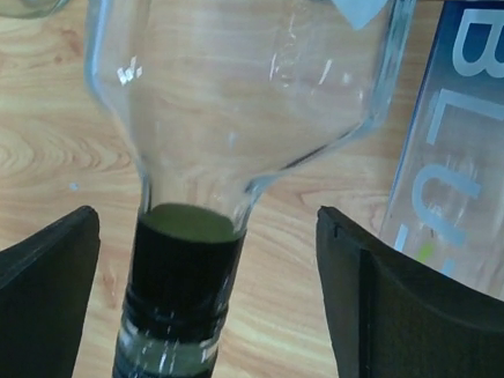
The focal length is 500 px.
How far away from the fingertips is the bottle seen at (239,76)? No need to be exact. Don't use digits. two inches
